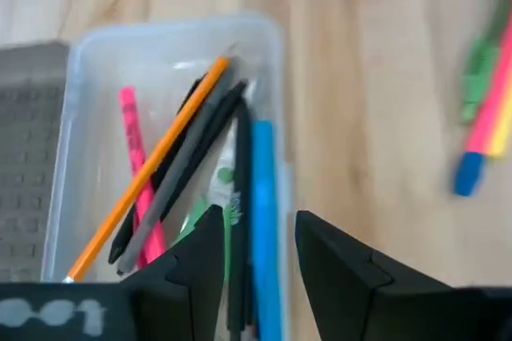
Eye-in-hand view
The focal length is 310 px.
If the right side of the image is trimmed away right up to the gripper, is the yellow pencil near x=503, y=123 removed?
1) no
2) yes
2) yes

Which side of the yellow pencil near x=503, y=123, left or right from the camera's view, can a gripper come in from sideways with no risk of bumping the orange pencil near x=78, y=270?
1) right
2) left
1) right

Scanning this photo from bottom to top, which of the yellow pencil near x=503, y=123 or the orange pencil near x=78, y=270 do you reach last?
1) the orange pencil
2) the yellow pencil
2) the yellow pencil

